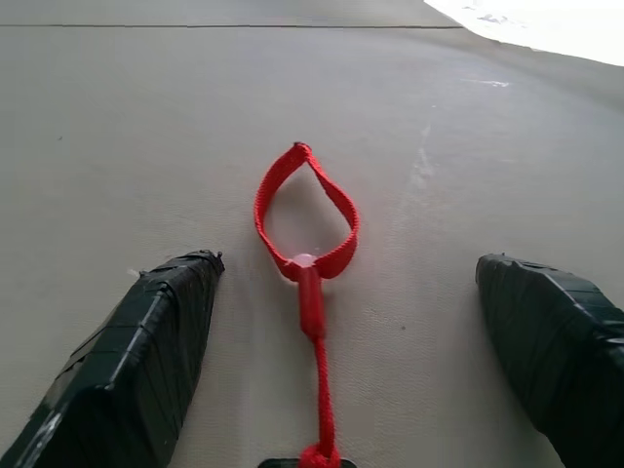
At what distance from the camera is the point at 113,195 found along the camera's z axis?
124mm

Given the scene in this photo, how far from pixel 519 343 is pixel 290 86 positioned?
0.135 metres

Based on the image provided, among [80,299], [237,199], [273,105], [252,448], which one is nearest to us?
[252,448]

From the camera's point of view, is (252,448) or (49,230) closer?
(252,448)

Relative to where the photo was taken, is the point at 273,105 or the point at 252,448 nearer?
the point at 252,448

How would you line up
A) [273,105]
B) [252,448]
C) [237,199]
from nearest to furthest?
1. [252,448]
2. [237,199]
3. [273,105]

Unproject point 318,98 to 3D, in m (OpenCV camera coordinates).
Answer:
(0.005, -0.057, 0.161)

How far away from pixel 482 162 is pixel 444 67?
6.6 cm

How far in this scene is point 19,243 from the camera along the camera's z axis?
0.364 ft

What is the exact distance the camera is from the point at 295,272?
9.4 cm

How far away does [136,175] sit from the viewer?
0.426 feet

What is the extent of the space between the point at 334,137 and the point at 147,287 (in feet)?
0.315

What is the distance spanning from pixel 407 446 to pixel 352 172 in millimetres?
85

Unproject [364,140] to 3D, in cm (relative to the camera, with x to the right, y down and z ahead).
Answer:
(2.1, -3.5, 14.5)

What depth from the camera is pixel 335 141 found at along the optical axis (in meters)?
0.144

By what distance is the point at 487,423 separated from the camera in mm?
83

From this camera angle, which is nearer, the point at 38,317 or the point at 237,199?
the point at 38,317

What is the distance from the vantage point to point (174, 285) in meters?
0.072

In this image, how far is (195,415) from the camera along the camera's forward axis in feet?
0.271

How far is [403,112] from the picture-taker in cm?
15.7

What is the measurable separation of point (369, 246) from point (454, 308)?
0.095 ft

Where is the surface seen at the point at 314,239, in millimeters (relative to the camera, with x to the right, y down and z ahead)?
(2, 2, 114)

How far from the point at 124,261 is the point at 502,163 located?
130 mm
